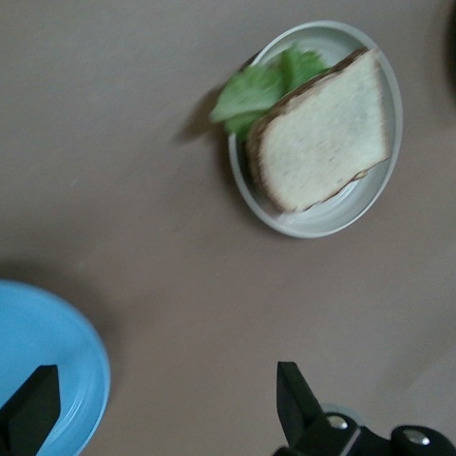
What's the minimum gripper opening that fits around the slice at [318, 142]?
A: 87 mm B: 56 mm C: 136 mm D: 36 mm
Answer: C
Depth of the slice at [318, 142] from the viewer?
A: 187 mm B: 551 mm C: 321 mm
Answer: C
